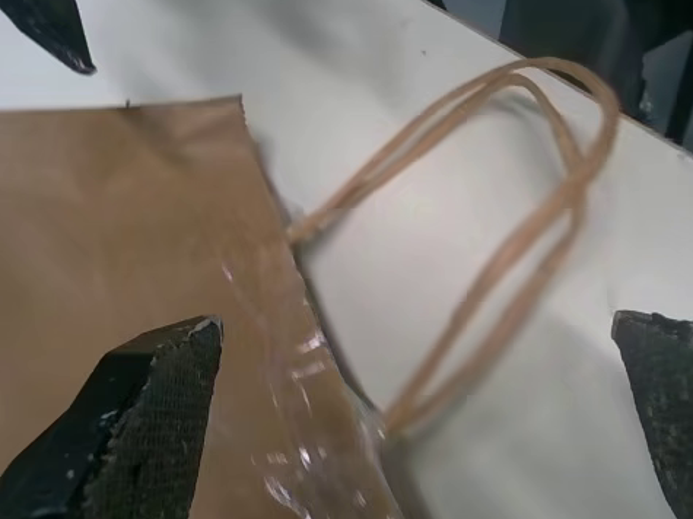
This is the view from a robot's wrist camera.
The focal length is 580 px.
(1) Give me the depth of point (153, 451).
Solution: About 7.3 centimeters.
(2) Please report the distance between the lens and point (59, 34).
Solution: About 15.8 centimeters.
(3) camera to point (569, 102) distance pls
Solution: About 14.6 centimeters.
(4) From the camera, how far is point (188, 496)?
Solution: About 8.4 centimeters.
